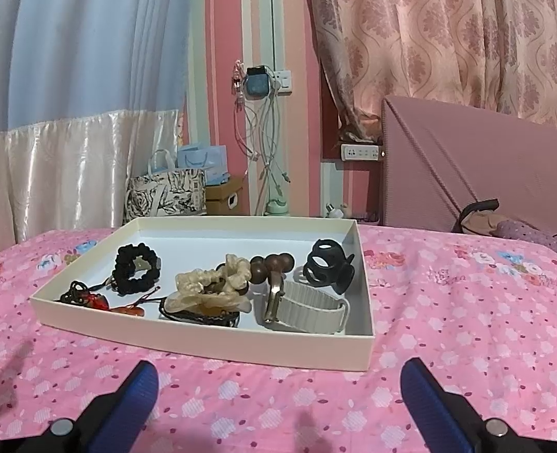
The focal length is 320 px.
### I want the one farther from the camera, the surface at (253, 172) or the surface at (168, 186).
[A] the surface at (168, 186)
[B] the surface at (253, 172)
B

### what is distance between the surface at (128, 24) and the surface at (59, 193)
[A] 0.98 m
[B] 2.09 m
[C] 4.43 m
[D] 0.46 m
D

### how far away is the surface at (465, 92) from the camera in this shot
[A] 2.25 m
[B] 1.05 m
[C] 0.50 m
B

### So how far away from us is the surface at (34, 249) in this picture?
[A] 0.44 m
[B] 0.26 m
[C] 0.75 m
A

### Please report the distance between the lens and the surface at (59, 193).
[A] 0.17 m
[B] 0.62 m
[C] 0.33 m
B

